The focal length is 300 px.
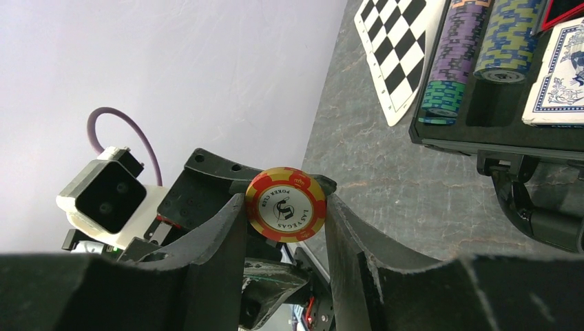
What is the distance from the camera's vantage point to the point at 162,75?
2.193 ft

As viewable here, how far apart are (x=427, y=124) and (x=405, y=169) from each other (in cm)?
10.2

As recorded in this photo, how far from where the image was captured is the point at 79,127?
64.0 cm

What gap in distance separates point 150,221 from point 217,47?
1.853ft

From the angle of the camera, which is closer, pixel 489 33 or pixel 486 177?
pixel 489 33

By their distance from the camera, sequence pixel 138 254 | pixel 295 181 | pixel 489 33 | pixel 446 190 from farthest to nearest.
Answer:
pixel 446 190
pixel 489 33
pixel 138 254
pixel 295 181

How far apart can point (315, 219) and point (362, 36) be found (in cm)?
55.9

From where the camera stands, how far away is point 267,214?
0.11m

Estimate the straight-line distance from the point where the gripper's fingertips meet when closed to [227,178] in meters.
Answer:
0.09

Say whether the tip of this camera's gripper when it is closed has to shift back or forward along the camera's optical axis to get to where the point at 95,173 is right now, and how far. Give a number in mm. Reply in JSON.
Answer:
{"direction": "forward", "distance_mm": 58}

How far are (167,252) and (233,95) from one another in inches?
26.66

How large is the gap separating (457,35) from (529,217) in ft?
0.53

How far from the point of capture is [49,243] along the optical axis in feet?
2.18

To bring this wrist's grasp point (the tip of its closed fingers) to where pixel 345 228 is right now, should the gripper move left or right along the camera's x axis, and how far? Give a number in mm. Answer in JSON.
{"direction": "right", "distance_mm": 20}

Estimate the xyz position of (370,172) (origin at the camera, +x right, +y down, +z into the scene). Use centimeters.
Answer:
(12.2, 0.9, 45.6)

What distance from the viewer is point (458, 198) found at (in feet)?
0.98

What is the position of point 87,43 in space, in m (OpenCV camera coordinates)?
(-0.423, -0.257, 0.616)

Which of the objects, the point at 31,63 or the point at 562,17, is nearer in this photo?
the point at 562,17

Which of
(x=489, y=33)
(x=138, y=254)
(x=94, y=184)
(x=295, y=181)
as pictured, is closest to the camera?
(x=295, y=181)

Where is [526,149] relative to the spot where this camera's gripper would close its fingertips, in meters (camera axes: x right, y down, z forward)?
(0.160, -0.028, 0.048)

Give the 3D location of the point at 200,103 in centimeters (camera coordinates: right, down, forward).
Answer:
(-21.2, -15.0, 70.2)

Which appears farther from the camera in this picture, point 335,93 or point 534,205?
point 335,93

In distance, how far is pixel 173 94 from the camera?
26.87 inches

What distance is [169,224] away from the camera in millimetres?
221

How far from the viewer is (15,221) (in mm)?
636

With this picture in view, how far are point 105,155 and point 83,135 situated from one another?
532 mm

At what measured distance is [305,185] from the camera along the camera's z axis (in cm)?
13.7
